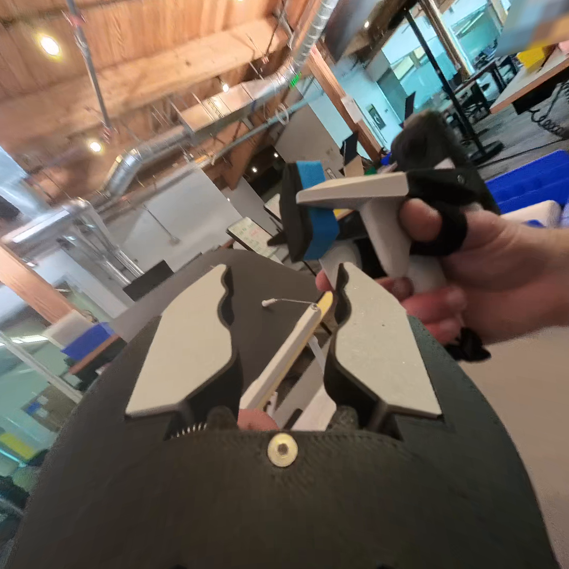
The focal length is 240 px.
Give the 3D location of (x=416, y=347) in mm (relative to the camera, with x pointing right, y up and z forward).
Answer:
(42, -20, 76)

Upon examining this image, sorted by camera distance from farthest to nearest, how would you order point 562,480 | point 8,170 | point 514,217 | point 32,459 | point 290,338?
point 32,459
point 8,170
point 514,217
point 290,338
point 562,480

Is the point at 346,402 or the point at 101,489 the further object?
the point at 346,402

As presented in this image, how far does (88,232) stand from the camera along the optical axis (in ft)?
10.180

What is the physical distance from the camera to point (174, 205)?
4429mm

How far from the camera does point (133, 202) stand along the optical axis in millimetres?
3965

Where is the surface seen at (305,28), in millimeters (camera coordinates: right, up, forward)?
(283, 3518, 3275)

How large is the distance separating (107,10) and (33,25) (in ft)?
2.053

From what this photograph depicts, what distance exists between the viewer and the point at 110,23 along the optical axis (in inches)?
87.82

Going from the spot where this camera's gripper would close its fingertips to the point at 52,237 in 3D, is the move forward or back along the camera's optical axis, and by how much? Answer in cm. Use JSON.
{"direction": "forward", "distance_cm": 231.6}

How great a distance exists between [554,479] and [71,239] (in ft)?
12.339

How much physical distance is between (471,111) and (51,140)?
20.116ft

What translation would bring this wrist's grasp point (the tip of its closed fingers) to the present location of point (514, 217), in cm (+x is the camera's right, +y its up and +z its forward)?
(37.2, 9.8, 24.4)

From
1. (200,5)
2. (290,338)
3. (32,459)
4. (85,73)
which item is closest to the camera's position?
(290,338)

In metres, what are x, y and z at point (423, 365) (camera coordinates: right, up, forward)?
(0.041, -0.024, 0.071)

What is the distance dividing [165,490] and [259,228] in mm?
1694

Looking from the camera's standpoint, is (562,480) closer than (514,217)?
Yes

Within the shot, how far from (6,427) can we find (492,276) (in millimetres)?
6357

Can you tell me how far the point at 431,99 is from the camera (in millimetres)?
4921

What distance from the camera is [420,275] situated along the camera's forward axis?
0.167m

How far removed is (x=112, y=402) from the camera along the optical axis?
61 mm

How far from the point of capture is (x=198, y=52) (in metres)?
2.997

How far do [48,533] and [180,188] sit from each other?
5.209 m

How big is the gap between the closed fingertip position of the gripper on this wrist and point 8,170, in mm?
2696

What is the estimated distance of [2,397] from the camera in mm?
3878

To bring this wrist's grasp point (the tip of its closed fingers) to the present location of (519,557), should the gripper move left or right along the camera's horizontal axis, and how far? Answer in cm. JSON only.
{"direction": "right", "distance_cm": 3.8}

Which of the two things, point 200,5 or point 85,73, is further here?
point 200,5
